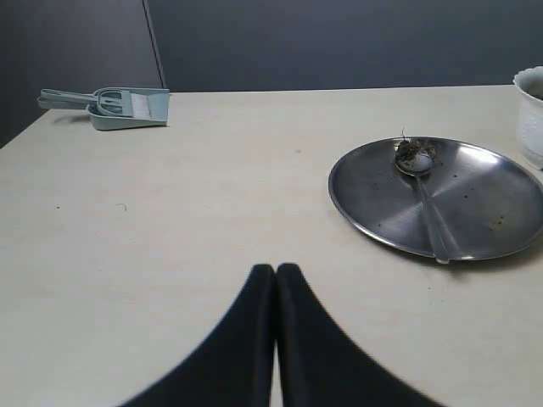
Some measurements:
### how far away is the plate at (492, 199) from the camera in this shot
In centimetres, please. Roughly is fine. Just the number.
41

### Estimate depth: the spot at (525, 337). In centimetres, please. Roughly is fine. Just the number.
29

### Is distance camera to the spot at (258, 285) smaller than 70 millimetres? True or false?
false

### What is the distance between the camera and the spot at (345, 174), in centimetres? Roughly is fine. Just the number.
45

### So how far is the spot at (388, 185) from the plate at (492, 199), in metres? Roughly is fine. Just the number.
0.10

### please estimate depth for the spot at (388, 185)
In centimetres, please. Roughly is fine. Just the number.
44

